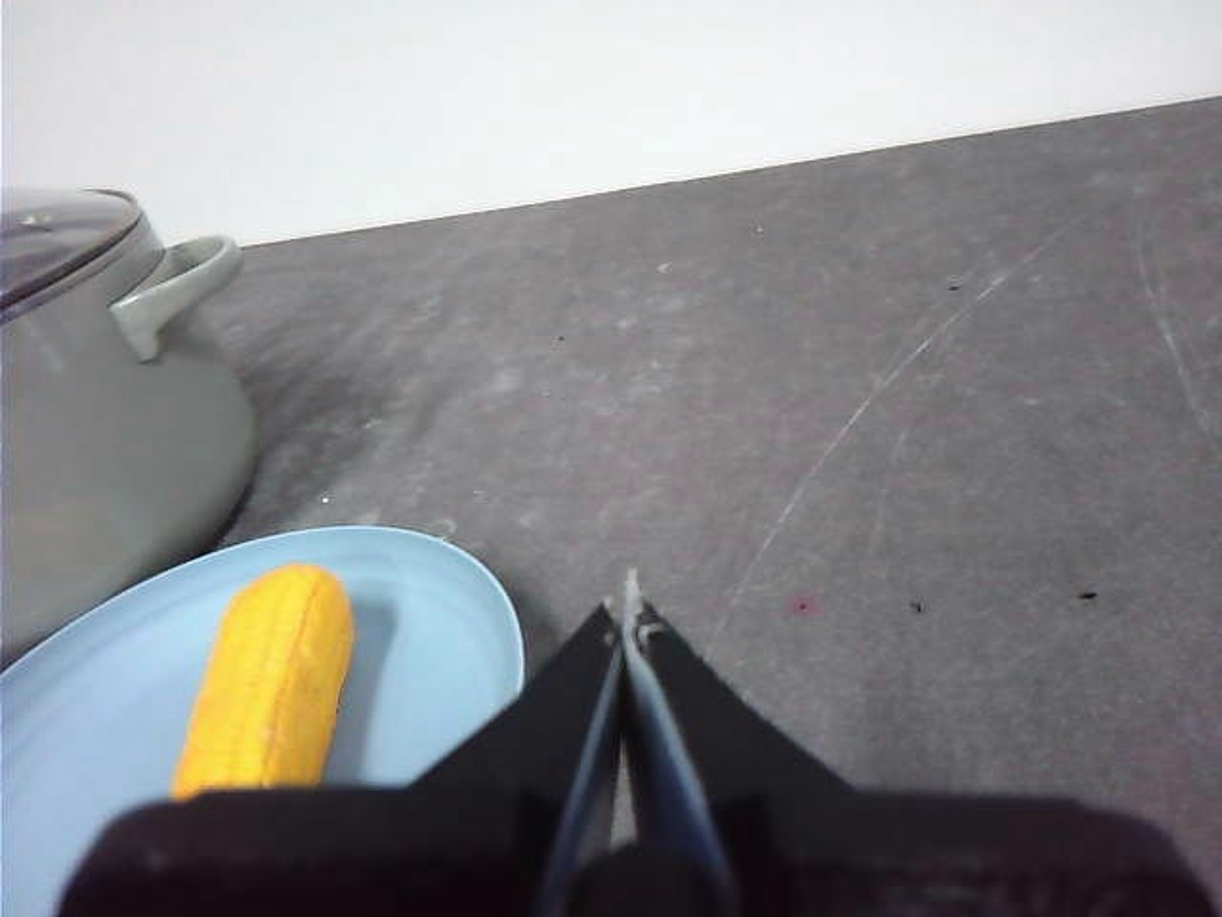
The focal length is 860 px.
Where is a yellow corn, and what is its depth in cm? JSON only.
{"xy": [260, 726], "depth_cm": 24.4}
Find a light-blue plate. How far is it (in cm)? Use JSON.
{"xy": [100, 698], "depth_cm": 31.3}
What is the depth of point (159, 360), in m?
0.347
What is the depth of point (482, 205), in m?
0.785
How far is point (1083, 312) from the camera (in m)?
0.431
